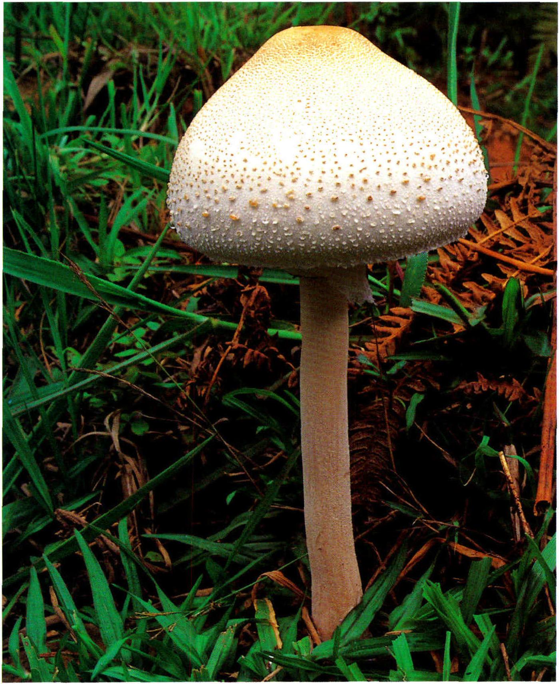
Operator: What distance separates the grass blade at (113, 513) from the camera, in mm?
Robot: 348
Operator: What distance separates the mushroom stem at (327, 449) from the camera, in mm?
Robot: 328
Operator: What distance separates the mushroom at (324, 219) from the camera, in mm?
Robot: 273
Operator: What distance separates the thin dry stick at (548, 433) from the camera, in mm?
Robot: 343
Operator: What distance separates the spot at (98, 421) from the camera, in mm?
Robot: 413
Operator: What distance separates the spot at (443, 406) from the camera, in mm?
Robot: 369
